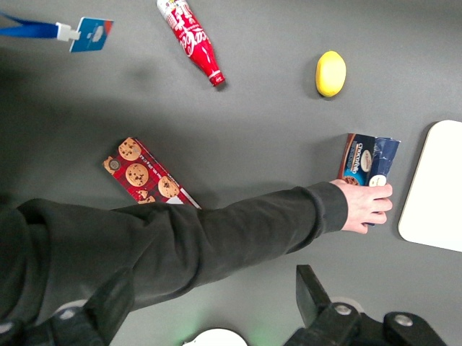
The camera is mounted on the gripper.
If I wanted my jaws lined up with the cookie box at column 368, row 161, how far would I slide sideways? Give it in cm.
24.2 cm right
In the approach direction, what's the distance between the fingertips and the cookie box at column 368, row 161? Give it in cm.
31.4 cm
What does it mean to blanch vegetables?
Boil them briefly, then cool in ice water
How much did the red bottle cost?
The photo can't show what the red bottle cost.
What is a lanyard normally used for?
Wearing a badge or keys around the neck
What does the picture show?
A person's arm in a dark sleeve reaches across a grey surface to hold a small dark blue box, with a red bottle, a red cookie package, a yellow object and a blue lanyard nearby.
